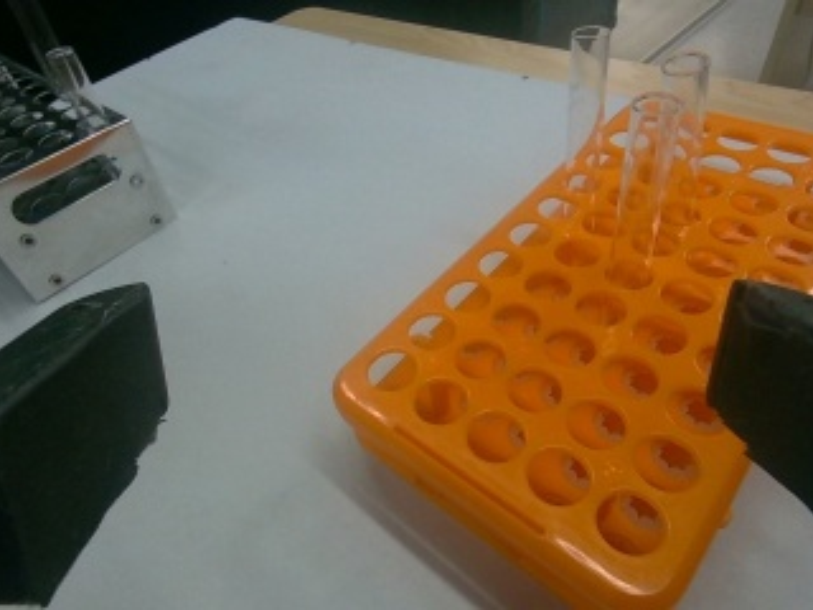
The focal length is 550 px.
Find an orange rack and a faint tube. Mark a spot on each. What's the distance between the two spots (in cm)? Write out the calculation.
Orange rack: pixel (522, 392), depth ≈ 18.9 cm
Faint tube: pixel (656, 108), depth ≈ 17.3 cm
Difference in the image plane ≈ 10.0 cm
Depth difference = 18.9 - 17.3 = 1.6 cm
Straight-line distance = sqrt(difference in the image plane^2 + depth difference^2) = sqrt(10.0^2 + 1.6^2) = 10.1 cm
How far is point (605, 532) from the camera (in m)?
0.155
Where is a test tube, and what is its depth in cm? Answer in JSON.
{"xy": [588, 49], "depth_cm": 21.9}
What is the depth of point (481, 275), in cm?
22.5
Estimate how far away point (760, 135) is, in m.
0.267
